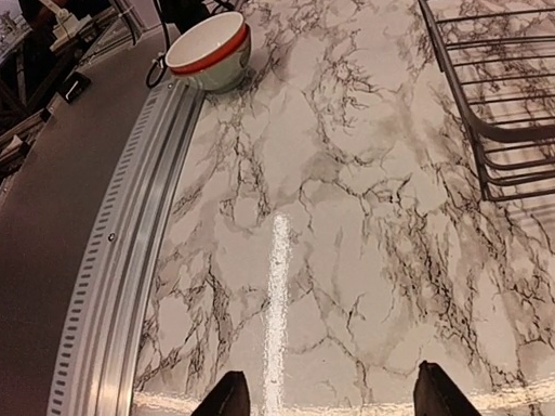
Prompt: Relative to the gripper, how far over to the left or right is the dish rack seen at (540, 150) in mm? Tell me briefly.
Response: Looks like 190 millimeters right.

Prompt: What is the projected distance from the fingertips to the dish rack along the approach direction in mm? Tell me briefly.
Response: 218 millimeters.

